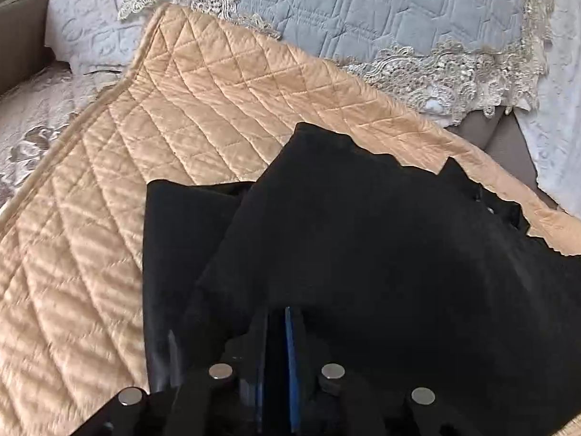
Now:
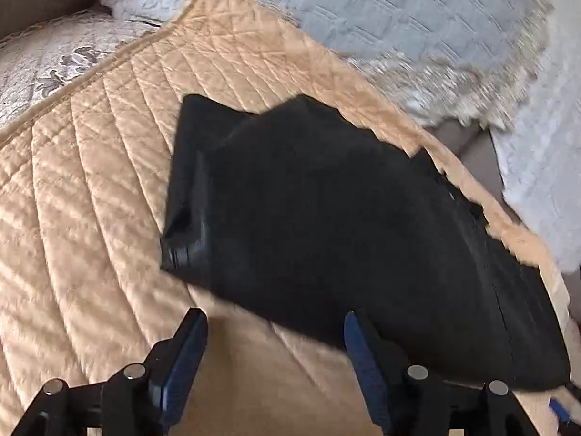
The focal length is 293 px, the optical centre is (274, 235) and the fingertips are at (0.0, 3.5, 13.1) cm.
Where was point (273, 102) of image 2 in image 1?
[270, 150]
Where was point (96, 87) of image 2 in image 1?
[44, 194]
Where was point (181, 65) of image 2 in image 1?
[146, 128]
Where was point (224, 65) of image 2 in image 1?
[201, 112]
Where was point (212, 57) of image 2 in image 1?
[185, 104]
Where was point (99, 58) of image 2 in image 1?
[51, 141]
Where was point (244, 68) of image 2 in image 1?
[226, 108]
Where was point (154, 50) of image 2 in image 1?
[110, 116]
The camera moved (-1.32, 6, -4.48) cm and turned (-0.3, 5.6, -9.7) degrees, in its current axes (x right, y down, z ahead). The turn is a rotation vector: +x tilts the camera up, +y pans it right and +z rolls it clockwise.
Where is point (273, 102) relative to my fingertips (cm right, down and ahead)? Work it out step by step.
Same point in image 1: (270, 150)
Lens distortion: too large to triangulate
Depth by eye ≈ 26.7 cm
Right of the camera ≈ -0.1 cm
Down from the camera ≈ -13.0 cm
From the fingertips = (right, down, depth) − fingertips = (-0.1, -13.0, 26.7) − (0.0, 3.5, 13.1) = (-0.1, -16.5, 13.6) cm
Would closing now pinch that exact spot? no
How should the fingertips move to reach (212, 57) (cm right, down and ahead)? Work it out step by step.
Same point in image 1: (185, 104)
Lens distortion: too large to triangulate
Depth by eye ≈ 26.2 cm
Right of the camera ≈ -6.5 cm
Down from the camera ≈ -18.7 cm
From the fingertips = (right, down, depth) − fingertips = (-6.5, -18.7, 26.2) − (0.0, 3.5, 13.1) = (-6.5, -22.2, 13.1) cm
Would closing now pinch that exact spot? no
